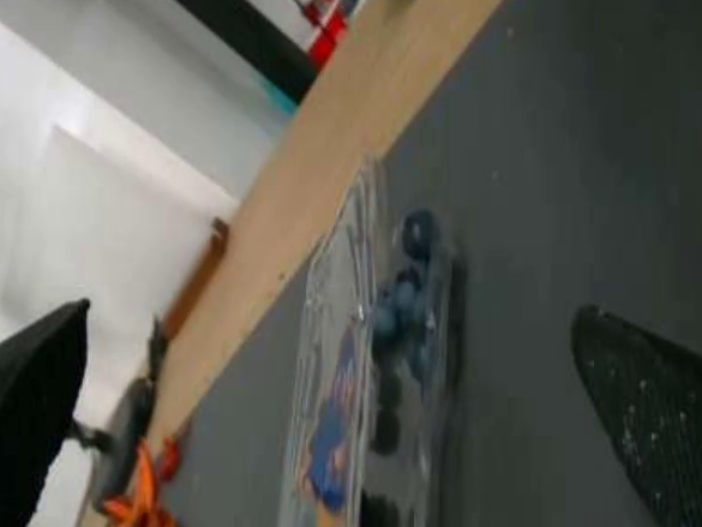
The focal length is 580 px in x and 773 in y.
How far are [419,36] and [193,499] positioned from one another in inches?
13.78

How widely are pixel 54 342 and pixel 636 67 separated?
0.801ft

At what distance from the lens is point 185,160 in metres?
0.731

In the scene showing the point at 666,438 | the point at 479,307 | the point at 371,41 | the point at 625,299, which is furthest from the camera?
the point at 371,41

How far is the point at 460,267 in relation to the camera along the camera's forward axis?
1.002ft

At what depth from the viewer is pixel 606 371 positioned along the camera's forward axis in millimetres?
113

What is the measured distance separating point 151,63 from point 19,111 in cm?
17.8

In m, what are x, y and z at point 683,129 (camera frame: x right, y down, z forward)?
(0.119, -0.036, 0.226)

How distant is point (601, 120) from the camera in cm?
26.2

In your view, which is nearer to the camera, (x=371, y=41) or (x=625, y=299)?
(x=625, y=299)

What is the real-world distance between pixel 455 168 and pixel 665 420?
25.5 centimetres

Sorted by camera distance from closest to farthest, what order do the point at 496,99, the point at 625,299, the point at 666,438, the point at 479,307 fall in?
the point at 666,438 < the point at 625,299 < the point at 479,307 < the point at 496,99

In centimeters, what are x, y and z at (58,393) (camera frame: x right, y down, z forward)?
(-5.3, 1.8, 9.8)

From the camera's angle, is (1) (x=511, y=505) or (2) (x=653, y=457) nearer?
(2) (x=653, y=457)

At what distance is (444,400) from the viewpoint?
275 millimetres

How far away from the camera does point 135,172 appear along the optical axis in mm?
701

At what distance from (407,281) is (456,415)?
5.7 cm

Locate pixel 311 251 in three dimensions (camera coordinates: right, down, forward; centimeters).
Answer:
(-3.5, -0.7, 49.0)

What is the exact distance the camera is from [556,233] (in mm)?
259

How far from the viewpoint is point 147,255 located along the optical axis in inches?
29.55

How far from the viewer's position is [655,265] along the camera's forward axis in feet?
0.698

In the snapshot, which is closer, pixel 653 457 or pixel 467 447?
pixel 653 457

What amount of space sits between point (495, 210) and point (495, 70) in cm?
8.2
